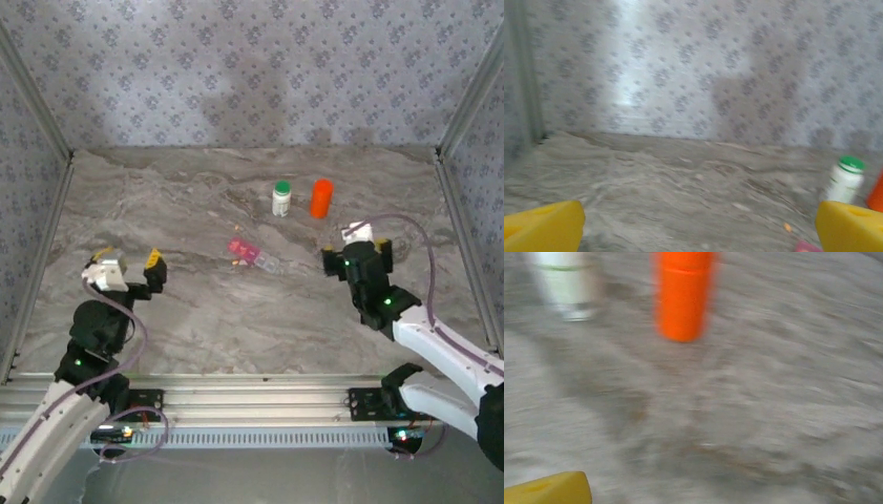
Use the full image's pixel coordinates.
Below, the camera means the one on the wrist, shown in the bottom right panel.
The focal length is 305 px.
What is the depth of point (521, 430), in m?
0.233
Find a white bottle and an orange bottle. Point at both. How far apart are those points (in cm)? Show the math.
White bottle: at (558, 256), depth ≈ 24.2 cm
Orange bottle: at (685, 275), depth ≈ 24.6 cm
Gap in the image plane ≈ 10.3 cm
Depth gap = 24.6 - 24.2 = 0.4 cm
Distance = √(gap in the image plane² + depth gap²) = √(10.3² + 0.4²) = 10.3 cm
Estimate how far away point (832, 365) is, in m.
0.338
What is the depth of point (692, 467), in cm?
24.2
